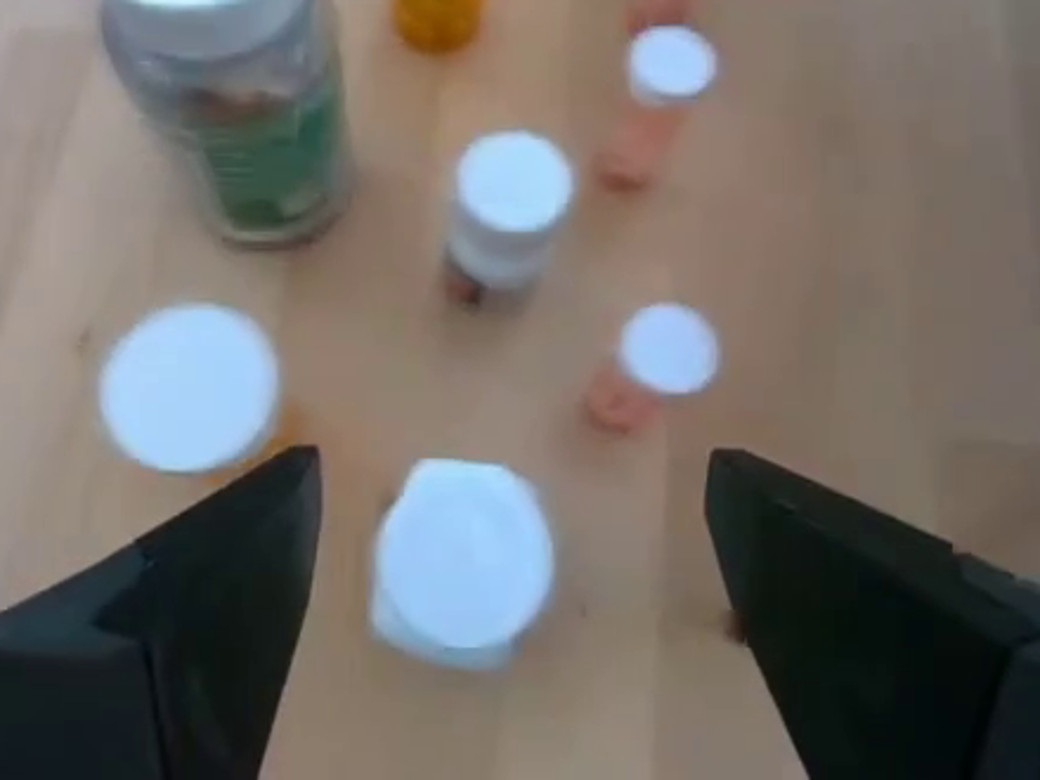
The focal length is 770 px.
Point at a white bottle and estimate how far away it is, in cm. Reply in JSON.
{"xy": [466, 540], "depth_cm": 16.5}
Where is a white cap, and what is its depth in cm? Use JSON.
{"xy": [192, 365], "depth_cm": 19.0}
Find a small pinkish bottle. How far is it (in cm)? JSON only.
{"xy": [670, 57], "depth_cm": 23.4}
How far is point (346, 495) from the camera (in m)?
0.25
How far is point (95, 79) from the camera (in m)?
0.30
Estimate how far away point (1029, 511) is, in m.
0.26
